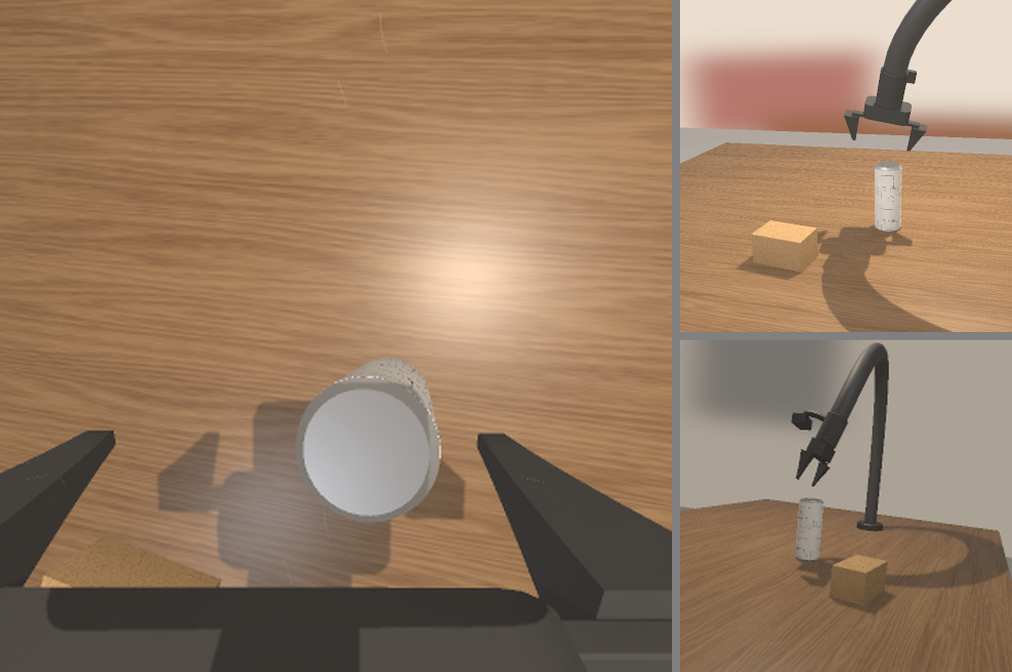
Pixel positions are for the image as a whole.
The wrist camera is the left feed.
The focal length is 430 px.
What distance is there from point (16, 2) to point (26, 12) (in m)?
0.01

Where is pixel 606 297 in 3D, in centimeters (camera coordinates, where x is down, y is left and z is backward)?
(-2.4, -16.3, -26.2)

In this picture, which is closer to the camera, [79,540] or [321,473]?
[321,473]

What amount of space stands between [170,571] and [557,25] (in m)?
0.43

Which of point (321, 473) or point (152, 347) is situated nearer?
point (321, 473)

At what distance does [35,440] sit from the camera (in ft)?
1.10

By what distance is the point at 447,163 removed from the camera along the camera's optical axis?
0.913 ft

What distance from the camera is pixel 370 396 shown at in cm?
15.4

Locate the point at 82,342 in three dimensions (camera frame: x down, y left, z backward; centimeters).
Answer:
(0.5, 18.9, -32.7)

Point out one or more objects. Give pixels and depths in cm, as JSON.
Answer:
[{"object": "can", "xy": [371, 441], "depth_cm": 15.4}]

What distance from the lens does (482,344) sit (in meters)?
0.28

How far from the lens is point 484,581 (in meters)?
0.28

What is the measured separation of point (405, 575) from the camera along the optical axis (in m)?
0.28

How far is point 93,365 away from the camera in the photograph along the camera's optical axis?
0.33 m

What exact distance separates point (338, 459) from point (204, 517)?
200 mm

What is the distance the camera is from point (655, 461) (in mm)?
257

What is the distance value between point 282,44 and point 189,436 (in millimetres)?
280
